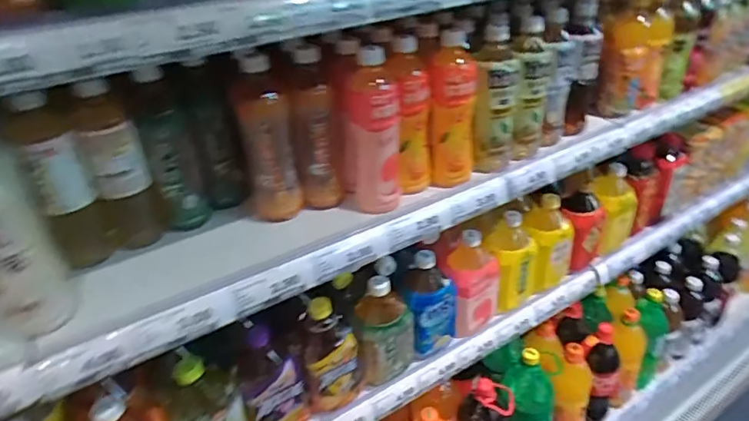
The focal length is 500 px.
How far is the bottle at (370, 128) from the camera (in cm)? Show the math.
Opposite edges: (372, 44), (375, 213)
Real size: about 21.4 cm
Size in the image = sqrt((375 - 372)^2 + (213 - 44)^2) = 169 px
Depth = focal length * real size / size in the image = 500 * 21.4 / 169 = 63.3 cm
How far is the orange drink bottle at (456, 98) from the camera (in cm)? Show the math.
Opposite edges: (453, 28), (453, 186)
Real size: about 21.2 cm
Size in the image = 186 - 28 = 158 px
Depth = focal length * real size / size in the image = 500 * 21.2 / 158 = 67.1 cm
